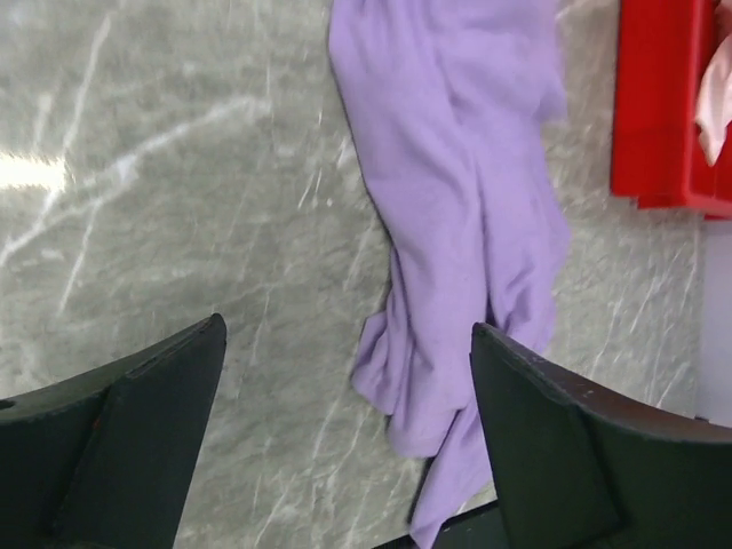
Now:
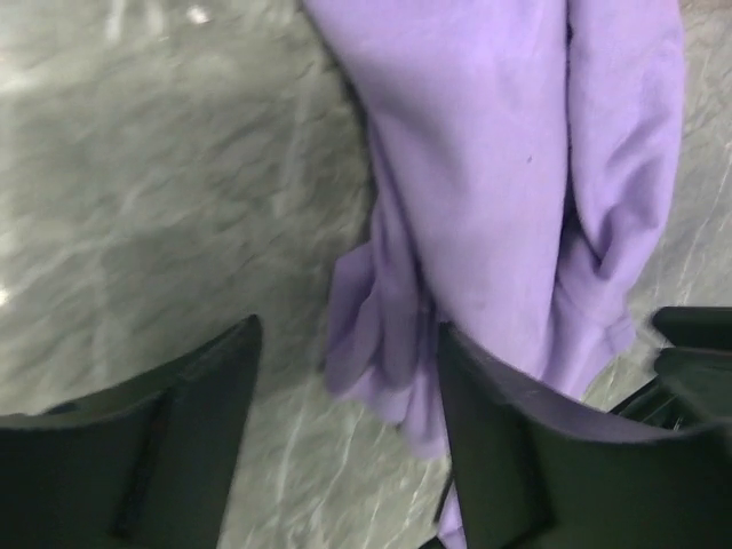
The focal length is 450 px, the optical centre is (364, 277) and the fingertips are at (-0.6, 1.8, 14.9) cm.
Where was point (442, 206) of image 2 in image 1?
[422, 293]
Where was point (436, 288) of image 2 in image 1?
[416, 329]
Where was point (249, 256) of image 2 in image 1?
[328, 306]
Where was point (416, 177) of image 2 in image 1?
[411, 279]
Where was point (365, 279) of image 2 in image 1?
[380, 329]
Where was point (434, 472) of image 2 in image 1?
[405, 479]
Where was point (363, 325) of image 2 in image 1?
[377, 351]
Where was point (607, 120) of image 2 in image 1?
[505, 267]
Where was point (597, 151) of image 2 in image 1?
[501, 282]
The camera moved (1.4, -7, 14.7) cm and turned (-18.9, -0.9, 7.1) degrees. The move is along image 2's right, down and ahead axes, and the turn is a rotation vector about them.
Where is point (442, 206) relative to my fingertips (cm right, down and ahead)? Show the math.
In image 1: (422, 293)
Lens distortion: small
Without the rotation = (422, 293) rotated by (18.9, 0.9, -7.1) degrees = (424, 133)
Parallax in y = 133 - 206 = -73 px
Pixels from centre = 133 - 277 = -144 px
Depth = (focal length · move down - pixels from centre · move ahead) / parallax = (450 · (-7) - (-144) · 14.7) / (-73) = (-3150 - (-2116.8)) / (-73) = -1033.2 / (-73) = 14.2 cm
Right of the camera = (x - centre x) · depth / focal length = (442 - 364) · 14.2 / 450 = 2.5 cm
Down from the camera = (y - centre y) · depth / focal length = (206 - 277) · 14.2 / 450 = -2.2 cm
From the fingertips = (right, down, depth) - fingertips = (2.5, -2.2, 14.2) - (-0.6, 1.8, 14.9) = (3.1, -4.0, -0.7) cm
Is that point where the fingertips would close? no
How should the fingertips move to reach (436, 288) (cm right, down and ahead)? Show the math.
In image 1: (416, 329)
Lens distortion: small
Without the rotation = (416, 329) rotated by (18.9, 0.9, -7.1) degrees = (421, 172)
Parallax in y = 172 - 288 = -116 px
Pixels from centre = 172 - 277 = -105 px
Depth = (focal length · move down - pixels from centre · move ahead) / parallax = (450 · (-7) - (-105) · 14.7) / (-116) = (-3150 - (-1543.5)) / (-116) = -1606.5 / (-116) = 13.8 cm
Right of the camera = (x - centre x) · depth / focal length = (436 - 364) · 13.8 / 450 = 2.2 cm
Down from the camera = (y - centre y) · depth / focal length = (288 - 277) · 13.8 / 450 = 0.3 cm
From the fingertips = (right, down, depth) - fingertips = (2.2, 0.3, 13.8) - (-0.6, 1.8, 14.9) = (2.8, -1.5, -1.1) cm
Is that point where the fingertips would close? maybe
